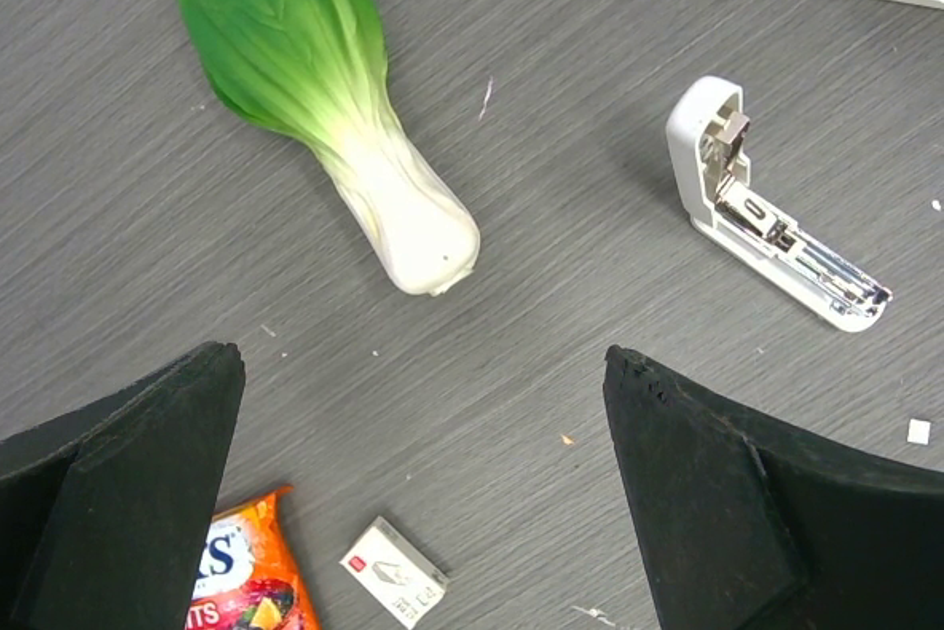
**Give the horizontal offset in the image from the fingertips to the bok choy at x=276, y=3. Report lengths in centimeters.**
7.4 centimeters to the left

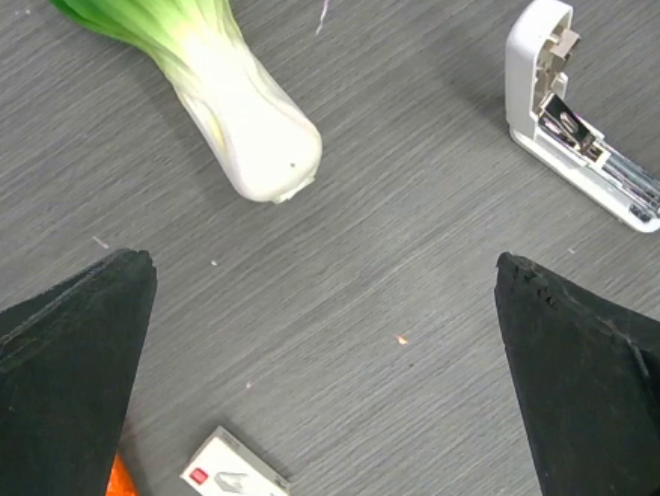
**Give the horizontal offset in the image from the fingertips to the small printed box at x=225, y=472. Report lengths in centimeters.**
5.7 centimeters to the left

